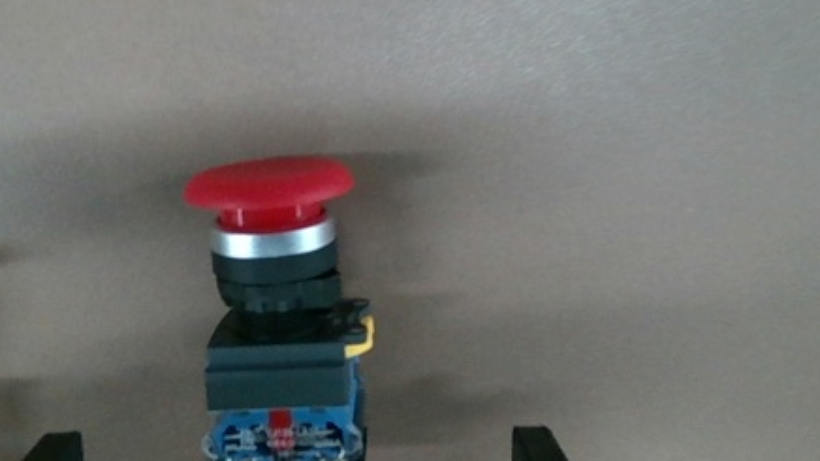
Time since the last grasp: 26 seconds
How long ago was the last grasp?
The last grasp was 26 seconds ago.
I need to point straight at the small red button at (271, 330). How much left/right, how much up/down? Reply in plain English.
Before approaching the small red button at (271, 330), the arm must first move 0.007 m left and 0.022 m up.
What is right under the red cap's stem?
A silver metal ring
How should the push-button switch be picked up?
Grip it gently by the sides of its body, without pressing the cap or catching the small lever.
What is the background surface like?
It is a plain, greyish-brown surface with soft shadows on it.
